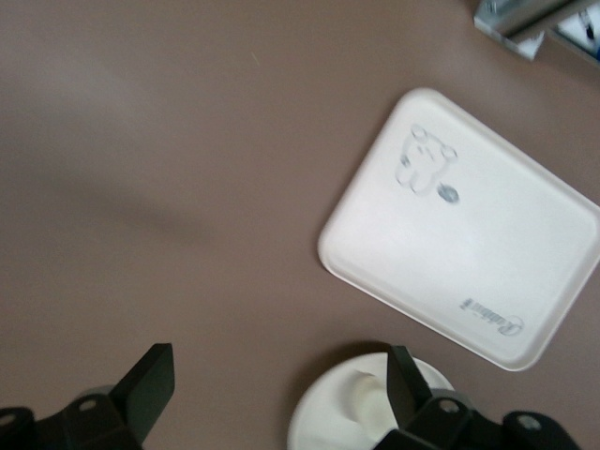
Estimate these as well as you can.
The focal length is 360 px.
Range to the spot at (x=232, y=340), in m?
0.38 m.
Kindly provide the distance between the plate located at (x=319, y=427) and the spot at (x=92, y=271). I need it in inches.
11 in.
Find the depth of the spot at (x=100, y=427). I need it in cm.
10 cm.
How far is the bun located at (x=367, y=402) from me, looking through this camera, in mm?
376 mm.
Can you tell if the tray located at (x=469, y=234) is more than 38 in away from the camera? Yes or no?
No.
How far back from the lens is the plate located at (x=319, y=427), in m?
0.39 m.
